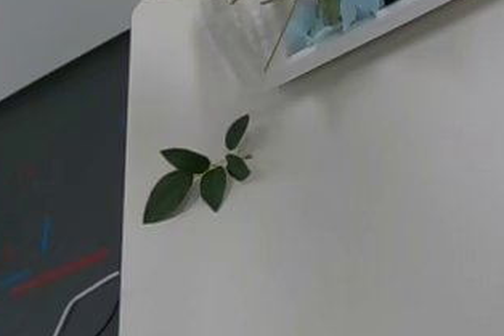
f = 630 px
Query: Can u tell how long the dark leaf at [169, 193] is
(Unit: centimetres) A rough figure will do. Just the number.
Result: 6
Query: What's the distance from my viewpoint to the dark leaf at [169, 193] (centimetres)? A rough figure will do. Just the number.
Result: 70
